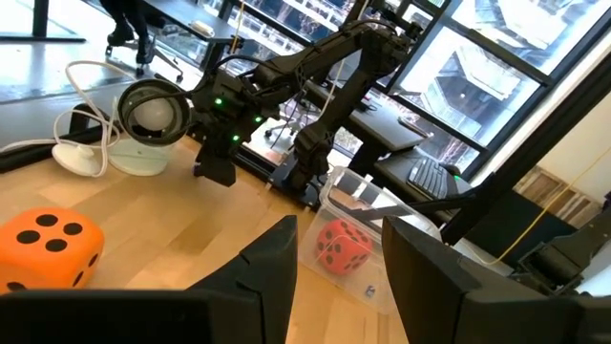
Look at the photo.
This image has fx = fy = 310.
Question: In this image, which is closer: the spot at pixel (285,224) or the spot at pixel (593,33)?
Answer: Weighing the spot at pixel (285,224) against the spot at pixel (593,33) for camera distance, the nearer is the spot at pixel (285,224).

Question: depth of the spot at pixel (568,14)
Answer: The distance from the camera to the spot at pixel (568,14) is 2.96 meters.

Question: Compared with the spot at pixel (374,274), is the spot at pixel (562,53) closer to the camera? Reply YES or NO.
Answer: NO.

